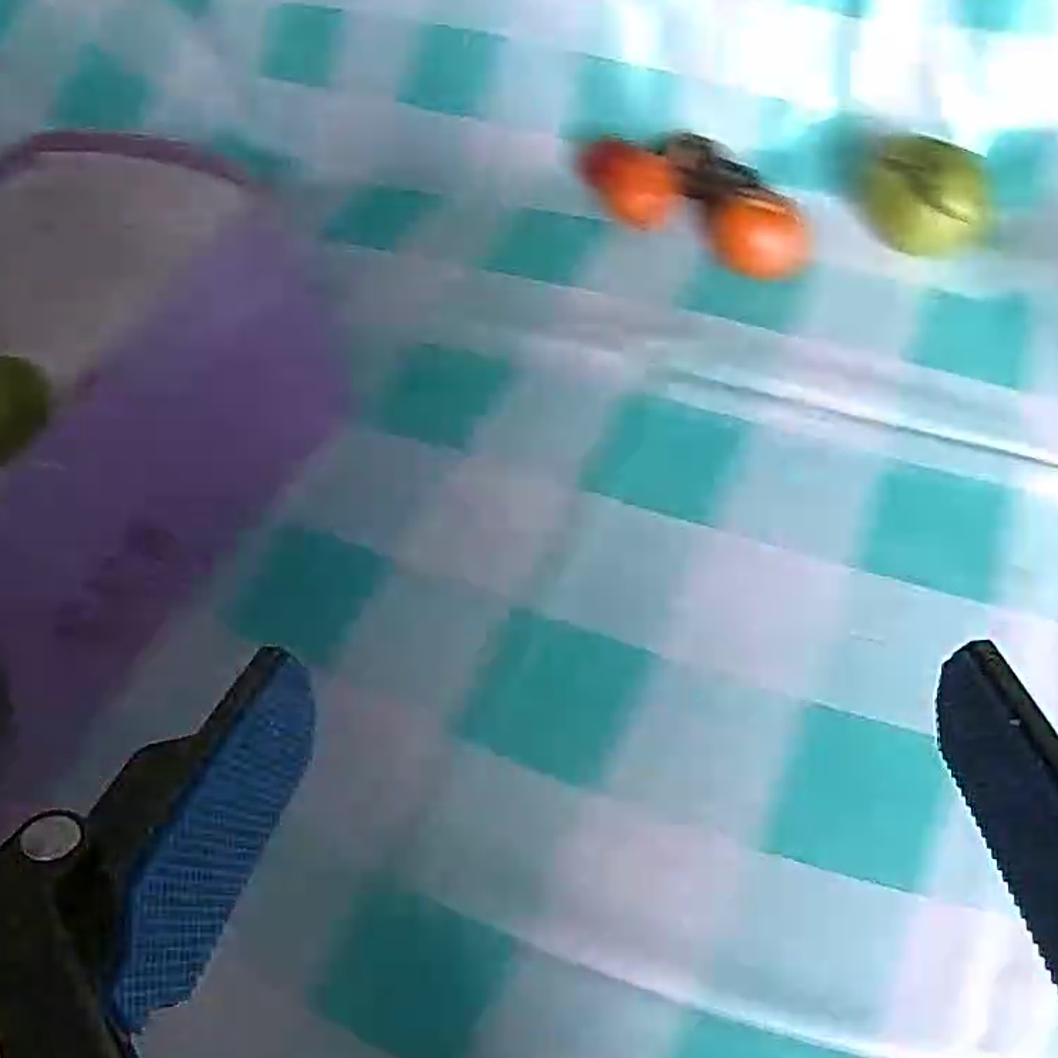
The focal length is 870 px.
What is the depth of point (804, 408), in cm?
37.1
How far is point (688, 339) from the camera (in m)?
0.404
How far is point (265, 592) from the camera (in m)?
0.335
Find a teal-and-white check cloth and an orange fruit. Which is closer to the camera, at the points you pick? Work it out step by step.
Teal-and-white check cloth: at (626, 980), depth ≈ 23.3 cm
Orange fruit: at (761, 236), depth ≈ 40.5 cm
Depths: 23.3 < 40.5
Answer: teal-and-white check cloth
